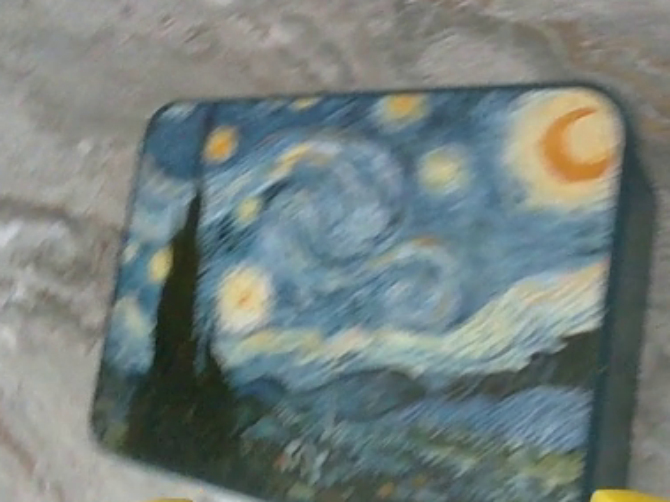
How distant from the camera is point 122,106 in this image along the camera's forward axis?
0.388m

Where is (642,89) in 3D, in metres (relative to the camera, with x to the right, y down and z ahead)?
(0.110, -0.058, 0.240)

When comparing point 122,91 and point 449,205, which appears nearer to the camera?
point 449,205

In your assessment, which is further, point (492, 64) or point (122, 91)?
point (122, 91)

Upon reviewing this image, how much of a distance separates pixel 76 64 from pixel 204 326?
0.837 feet

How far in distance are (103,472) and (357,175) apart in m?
0.224

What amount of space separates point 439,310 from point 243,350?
0.220ft

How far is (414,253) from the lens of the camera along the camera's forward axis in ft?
0.631

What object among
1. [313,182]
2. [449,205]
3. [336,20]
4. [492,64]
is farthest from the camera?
[336,20]

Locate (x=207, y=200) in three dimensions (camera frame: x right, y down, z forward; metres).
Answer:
(-0.043, -0.017, 0.237)

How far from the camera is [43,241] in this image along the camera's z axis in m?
0.402

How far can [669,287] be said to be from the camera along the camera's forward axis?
22.3 centimetres

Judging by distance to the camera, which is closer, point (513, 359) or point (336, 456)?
point (513, 359)

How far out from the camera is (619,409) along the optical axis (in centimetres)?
18.7

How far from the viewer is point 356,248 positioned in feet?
0.666

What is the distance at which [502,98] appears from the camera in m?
0.187

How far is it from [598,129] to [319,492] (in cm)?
12.5

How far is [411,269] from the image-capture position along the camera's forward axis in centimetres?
19.2

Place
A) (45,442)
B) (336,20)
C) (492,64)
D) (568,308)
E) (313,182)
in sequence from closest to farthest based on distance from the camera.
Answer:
(568,308), (313,182), (492,64), (336,20), (45,442)

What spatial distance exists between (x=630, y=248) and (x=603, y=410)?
4.3cm

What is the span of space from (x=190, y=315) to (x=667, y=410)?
6.29 inches

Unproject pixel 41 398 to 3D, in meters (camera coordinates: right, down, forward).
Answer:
(-0.156, 0.079, 0.378)

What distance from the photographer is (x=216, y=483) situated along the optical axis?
8.45 inches
